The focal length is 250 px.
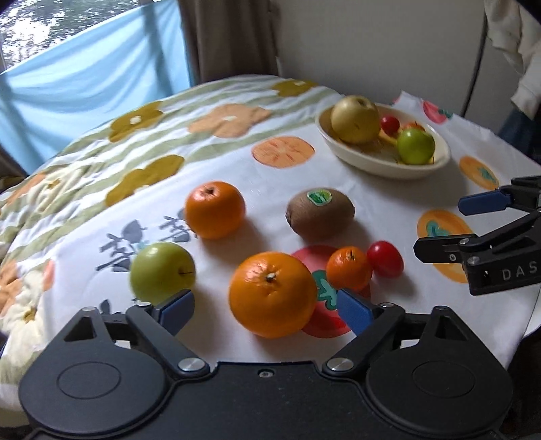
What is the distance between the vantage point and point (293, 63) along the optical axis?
118.4cm

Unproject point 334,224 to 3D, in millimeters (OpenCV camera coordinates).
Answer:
(59, -9, 211)

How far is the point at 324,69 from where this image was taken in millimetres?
1050

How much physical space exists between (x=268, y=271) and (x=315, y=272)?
0.07m

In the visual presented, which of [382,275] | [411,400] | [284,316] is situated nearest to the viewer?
[411,400]

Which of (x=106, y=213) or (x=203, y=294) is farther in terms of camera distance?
(x=106, y=213)

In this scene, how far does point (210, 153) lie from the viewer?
66.1cm

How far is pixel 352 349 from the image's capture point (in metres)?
0.07

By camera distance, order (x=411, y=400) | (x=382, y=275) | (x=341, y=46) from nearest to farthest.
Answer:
(x=411, y=400), (x=382, y=275), (x=341, y=46)

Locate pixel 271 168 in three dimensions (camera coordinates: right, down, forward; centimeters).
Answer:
(0.6, -8.2, 30.5)

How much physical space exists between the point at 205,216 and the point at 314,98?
0.84 meters

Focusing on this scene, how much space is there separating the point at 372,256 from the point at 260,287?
0.325 feet

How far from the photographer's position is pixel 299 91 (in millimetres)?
917

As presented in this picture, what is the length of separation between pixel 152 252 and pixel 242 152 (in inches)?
8.32

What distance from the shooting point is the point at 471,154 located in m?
0.32

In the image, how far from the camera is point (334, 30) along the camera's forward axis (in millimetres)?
844

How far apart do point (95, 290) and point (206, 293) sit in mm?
122

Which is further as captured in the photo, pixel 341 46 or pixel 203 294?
pixel 341 46

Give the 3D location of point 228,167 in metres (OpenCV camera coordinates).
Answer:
(-0.048, -0.086, 0.314)

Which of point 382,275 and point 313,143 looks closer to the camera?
point 382,275

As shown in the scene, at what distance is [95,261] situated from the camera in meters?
0.23

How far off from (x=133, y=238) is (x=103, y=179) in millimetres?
602

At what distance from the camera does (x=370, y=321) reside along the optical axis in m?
0.10
